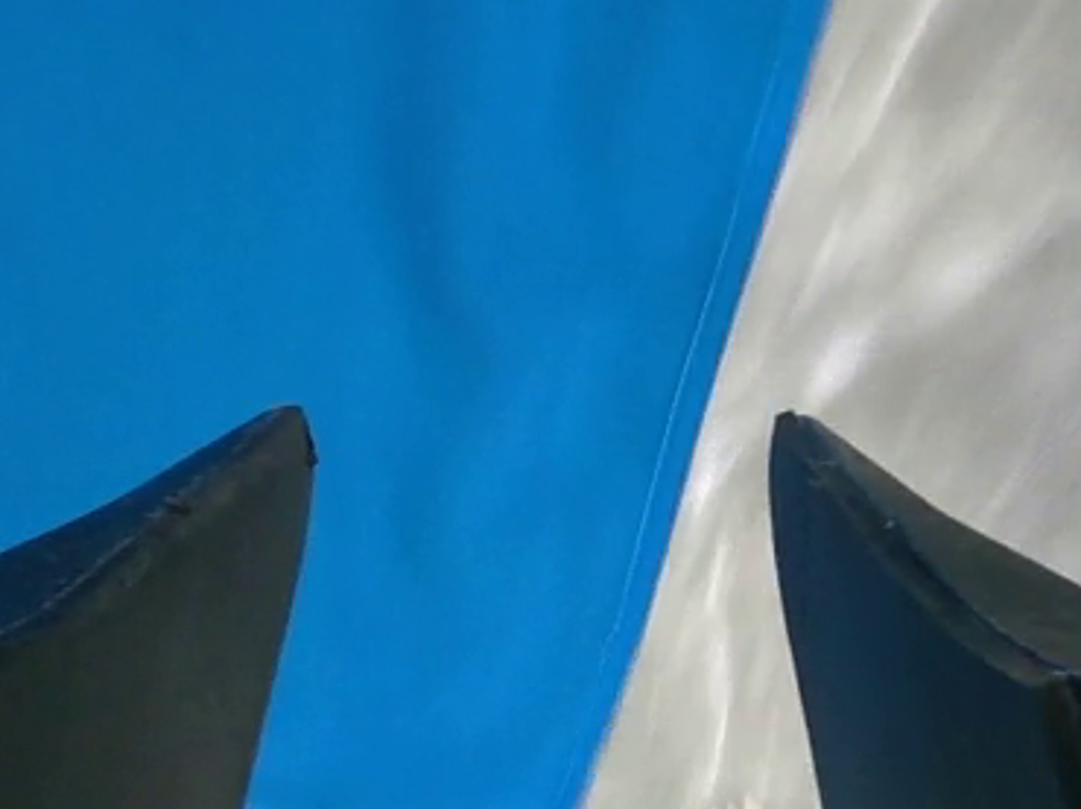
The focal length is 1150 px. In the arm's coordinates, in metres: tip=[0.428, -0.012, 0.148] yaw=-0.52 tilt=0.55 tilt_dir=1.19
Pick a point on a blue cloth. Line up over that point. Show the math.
Blue cloth: pixel (173, 21)
Going straight down, the gripper lands at: (609, 195)
Offset right in the picture ~ -0.104 m
Offset up in the picture ~ 0.041 m
Picture right, in the arm's axes = (cos(yaw), sin(yaw)) = (cos(-0.52), sin(-0.52)) = (0.868, -0.497)
Picture up, in the arm's axes = (-sin(yaw), cos(yaw)) = (0.497, 0.868)
Move = offset right * picture right + offset up * picture up = -0.104 * (0.868, -0.497) + 0.041 * (0.497, 0.868) = (-0.070, 0.087) m
Target = tip + move = (0.428, -0.012) + (-0.070, 0.087) = (0.358, 0.075) m
Distance to move = sqrt((-0.070)**2 + 0.087**2) = 0.112 m
Lined up before the move (within 0.02 m)? 0.112 >= 0.02, so no
